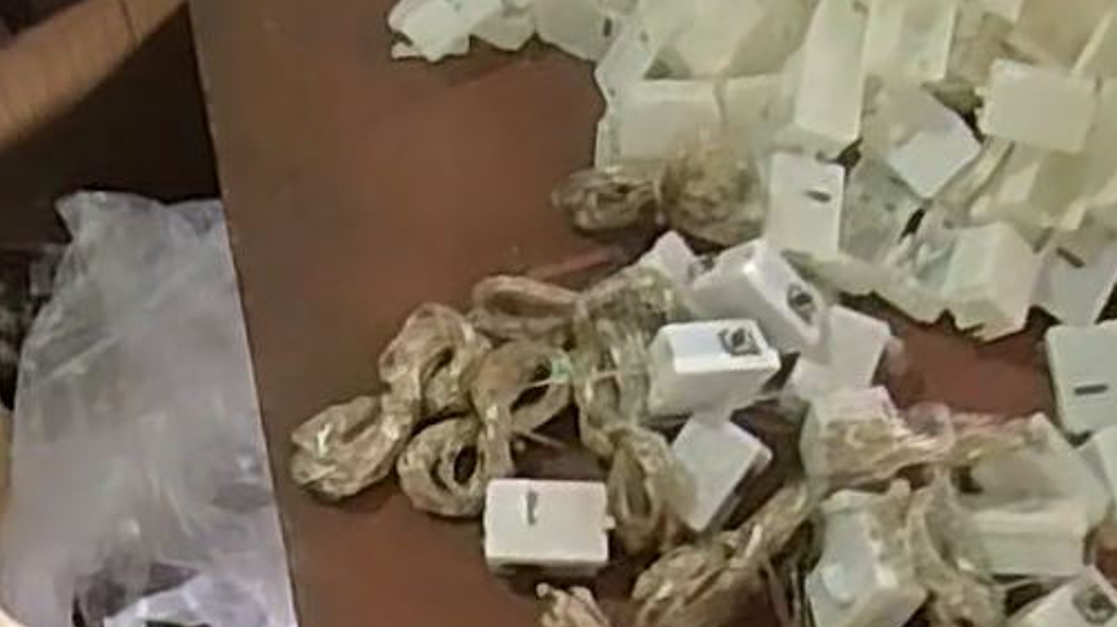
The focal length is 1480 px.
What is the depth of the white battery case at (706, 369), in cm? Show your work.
Endpoints: (647, 369), (780, 369)
Actual span ≈ 3.0 cm
Span in the image = 780 - 647 = 133 px
Distance from the camera = focal length * actual span / span in the image = 1480 * 3.0 / 133 = 33.4 cm
